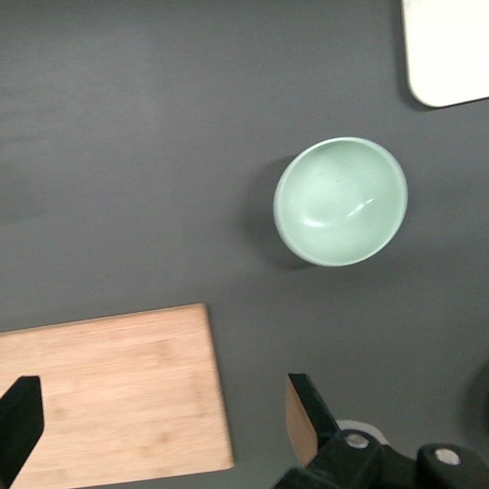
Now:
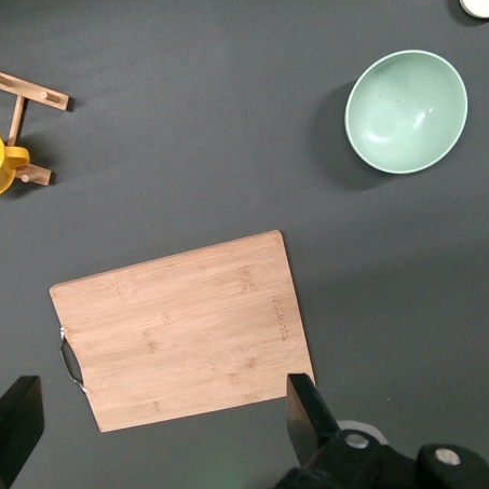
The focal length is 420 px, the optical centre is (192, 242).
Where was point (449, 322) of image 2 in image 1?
[373, 409]
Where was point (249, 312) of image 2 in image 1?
[165, 387]
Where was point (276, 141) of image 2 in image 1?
[206, 211]
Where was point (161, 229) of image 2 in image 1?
[76, 292]
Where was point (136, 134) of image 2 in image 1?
[53, 188]
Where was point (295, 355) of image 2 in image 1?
[211, 433]
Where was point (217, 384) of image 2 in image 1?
[128, 457]
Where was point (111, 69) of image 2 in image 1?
[28, 115]
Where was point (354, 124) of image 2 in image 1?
[287, 206]
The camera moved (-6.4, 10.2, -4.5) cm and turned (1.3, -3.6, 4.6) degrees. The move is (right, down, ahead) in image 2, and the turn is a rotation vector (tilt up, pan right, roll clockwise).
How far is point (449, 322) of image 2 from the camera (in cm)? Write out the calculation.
Same point in image 1: (373, 409)
Lens distortion: small
With the camera's turn undone = (373, 409) rotated by (-1.3, 3.6, -4.6) degrees = (421, 409)
Shift in y = 409 - 322 = 87 px
Pixels from centre = 409 - 242 = 167 px
Depth = (focal length * move down - pixels from centre * move ahead) / shift = (420 * 10.2 - 167 * (-4.5)) / 87 = (4284 - (-751.5)) / 87 = 5035.5 / 87 = 57.9 cm
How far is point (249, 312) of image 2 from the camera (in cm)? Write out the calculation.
Same point in image 1: (165, 387)
Lens distortion: small
With the camera's turn undone = (165, 387) rotated by (-1.3, 3.6, -4.6) degrees = (203, 398)
Shift in y = 398 - 312 = 86 px
Pixels from centre = 398 - 242 = 156 px
Depth = (focal length * move down - pixels from centre * move ahead) / shift = (420 * 10.2 - 156 * (-4.5)) / 86 = (4284 - (-702)) / 86 = 4986 / 86 = 58.0 cm
